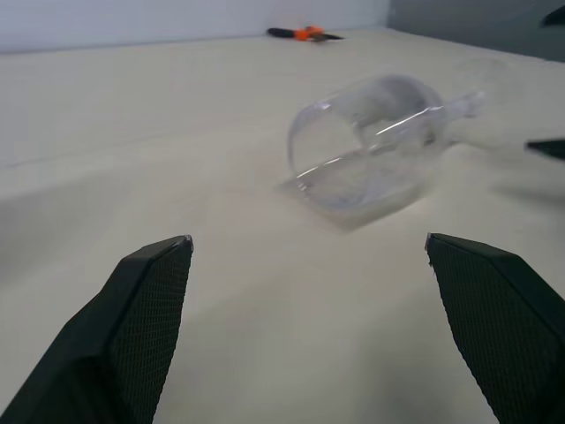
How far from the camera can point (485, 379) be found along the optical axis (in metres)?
0.073

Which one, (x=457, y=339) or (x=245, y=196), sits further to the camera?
(x=245, y=196)

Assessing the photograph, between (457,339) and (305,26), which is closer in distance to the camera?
(457,339)

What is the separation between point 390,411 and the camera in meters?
0.101

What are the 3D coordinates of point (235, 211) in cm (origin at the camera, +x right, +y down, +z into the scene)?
(-2.8, -0.1, 20.8)

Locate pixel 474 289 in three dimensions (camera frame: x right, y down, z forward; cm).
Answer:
(4.3, 1.7, 7.8)

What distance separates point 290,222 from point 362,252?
1.75 inches

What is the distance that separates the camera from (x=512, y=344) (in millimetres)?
66

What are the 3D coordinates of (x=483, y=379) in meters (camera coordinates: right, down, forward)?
(0.043, 0.036, 0.074)

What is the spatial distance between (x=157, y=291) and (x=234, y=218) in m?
0.128

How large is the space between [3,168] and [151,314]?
240mm

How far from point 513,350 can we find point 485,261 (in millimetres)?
18

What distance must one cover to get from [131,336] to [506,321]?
0.235 feet

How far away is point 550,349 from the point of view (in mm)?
58

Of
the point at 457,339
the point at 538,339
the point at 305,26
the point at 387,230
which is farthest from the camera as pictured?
the point at 305,26

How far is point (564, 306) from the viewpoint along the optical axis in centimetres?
6.2

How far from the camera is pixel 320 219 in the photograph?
0.207 metres

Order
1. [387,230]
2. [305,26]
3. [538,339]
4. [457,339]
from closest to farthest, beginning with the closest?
[538,339]
[457,339]
[387,230]
[305,26]

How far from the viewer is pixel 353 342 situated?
4.97 inches

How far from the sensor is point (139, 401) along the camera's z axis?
6.5 cm

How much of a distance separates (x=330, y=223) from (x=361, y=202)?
0.099 ft

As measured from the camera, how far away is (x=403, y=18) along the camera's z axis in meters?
0.837

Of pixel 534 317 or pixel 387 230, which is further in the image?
pixel 387 230
